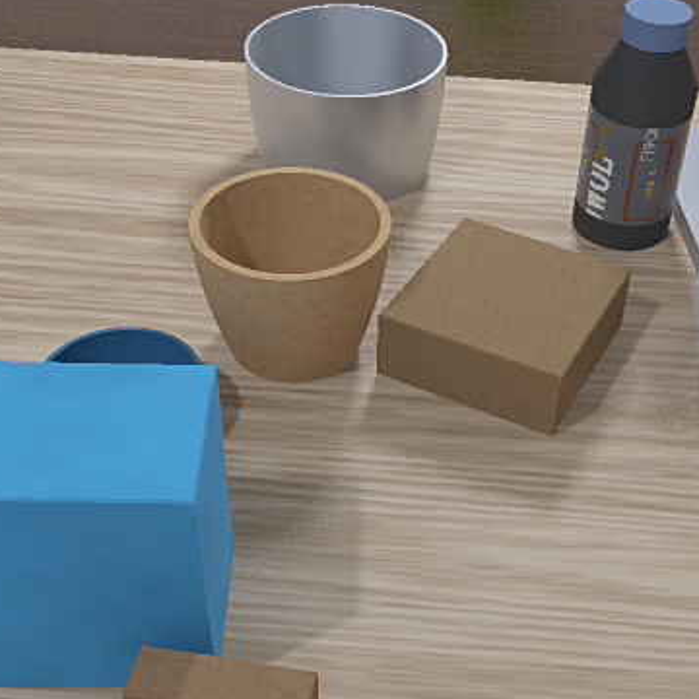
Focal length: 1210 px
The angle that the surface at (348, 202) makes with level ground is 86°.
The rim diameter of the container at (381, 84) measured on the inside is 9.7 cm.
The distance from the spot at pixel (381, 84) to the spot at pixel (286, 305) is 23.8 cm.
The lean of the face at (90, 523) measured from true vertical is 0°.
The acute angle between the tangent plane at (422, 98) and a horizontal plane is 89°.
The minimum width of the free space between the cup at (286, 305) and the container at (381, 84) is 6.1 cm.
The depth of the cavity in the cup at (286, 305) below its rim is 6.1 cm.
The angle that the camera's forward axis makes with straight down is 50°.
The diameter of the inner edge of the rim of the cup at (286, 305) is 7.3 cm.
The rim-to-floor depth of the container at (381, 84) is 6.2 cm.
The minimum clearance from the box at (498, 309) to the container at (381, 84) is 6.4 cm.
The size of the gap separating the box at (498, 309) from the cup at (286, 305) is 0.5 cm.
